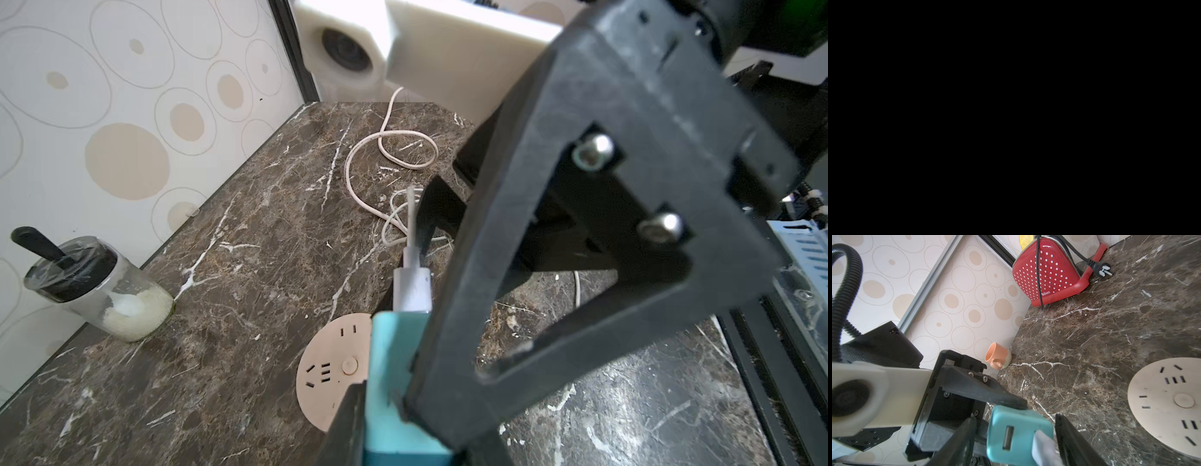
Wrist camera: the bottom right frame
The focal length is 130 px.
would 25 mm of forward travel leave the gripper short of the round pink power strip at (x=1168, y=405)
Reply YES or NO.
YES.

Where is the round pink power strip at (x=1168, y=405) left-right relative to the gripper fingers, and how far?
Right by 0.180 m.

